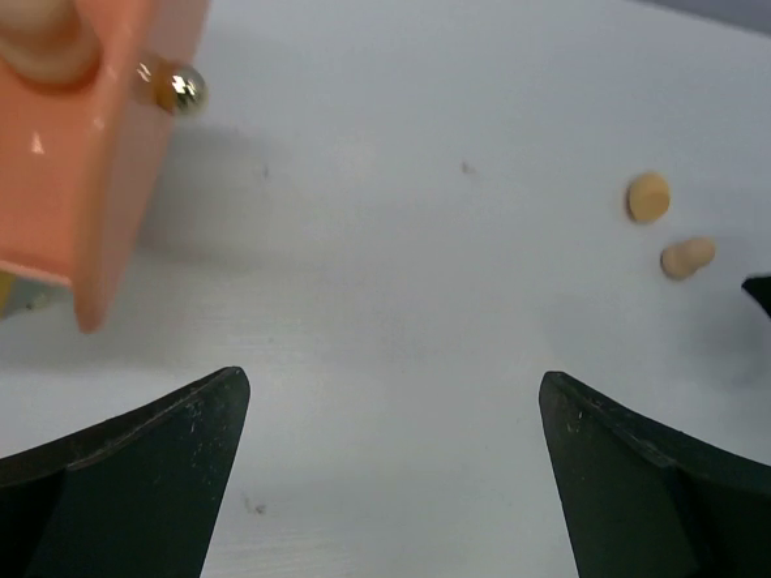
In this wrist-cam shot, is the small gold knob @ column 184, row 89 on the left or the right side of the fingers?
Left
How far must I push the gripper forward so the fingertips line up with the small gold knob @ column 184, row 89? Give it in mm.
About 124 mm
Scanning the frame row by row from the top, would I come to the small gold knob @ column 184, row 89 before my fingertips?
Yes
